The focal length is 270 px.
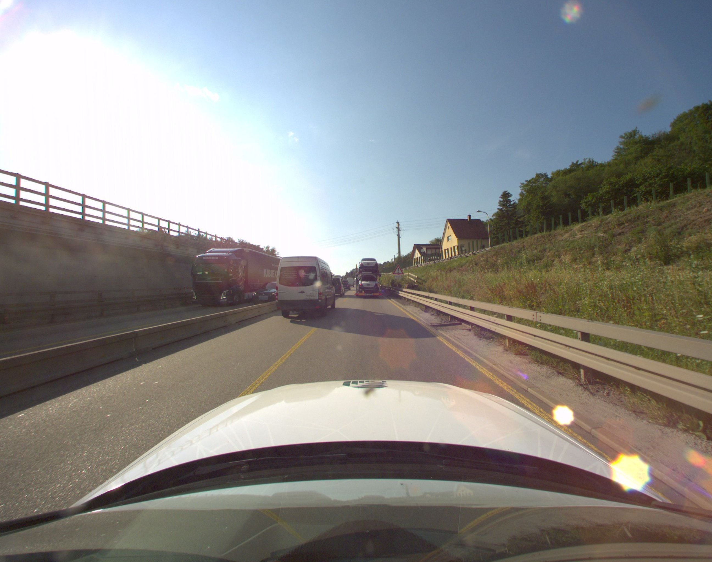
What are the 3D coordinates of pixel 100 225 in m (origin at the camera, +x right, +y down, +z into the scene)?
(-15.21, -3.08, 15.59)

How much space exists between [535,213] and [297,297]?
162ft

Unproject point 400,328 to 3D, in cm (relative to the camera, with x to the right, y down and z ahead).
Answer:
(127, 156, 847)

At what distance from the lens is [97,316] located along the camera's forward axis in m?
13.0

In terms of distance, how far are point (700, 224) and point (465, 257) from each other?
19.0 m

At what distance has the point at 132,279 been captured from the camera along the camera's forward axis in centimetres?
1875

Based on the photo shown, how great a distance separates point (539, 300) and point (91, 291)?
69.5 feet

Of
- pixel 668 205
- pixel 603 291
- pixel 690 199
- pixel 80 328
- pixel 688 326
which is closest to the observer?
pixel 688 326

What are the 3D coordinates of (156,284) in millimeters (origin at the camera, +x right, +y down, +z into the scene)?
(-16043, 414, 20930)

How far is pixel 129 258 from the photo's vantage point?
731 inches

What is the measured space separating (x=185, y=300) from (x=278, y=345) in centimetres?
1635

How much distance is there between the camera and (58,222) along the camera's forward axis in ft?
44.0

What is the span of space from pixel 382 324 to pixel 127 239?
59.6 feet

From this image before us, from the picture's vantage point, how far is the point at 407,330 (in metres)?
8.20

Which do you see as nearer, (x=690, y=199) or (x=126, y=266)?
(x=690, y=199)

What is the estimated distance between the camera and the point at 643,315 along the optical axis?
601 cm

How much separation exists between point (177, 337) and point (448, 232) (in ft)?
198

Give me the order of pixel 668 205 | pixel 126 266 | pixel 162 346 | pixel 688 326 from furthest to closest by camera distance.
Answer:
pixel 126 266 > pixel 668 205 > pixel 162 346 > pixel 688 326

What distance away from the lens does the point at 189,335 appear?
24.7 ft

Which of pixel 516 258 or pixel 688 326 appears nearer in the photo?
pixel 688 326

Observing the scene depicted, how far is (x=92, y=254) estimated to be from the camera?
632 inches

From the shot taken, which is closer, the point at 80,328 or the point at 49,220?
the point at 80,328

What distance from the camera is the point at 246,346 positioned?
6.40 meters
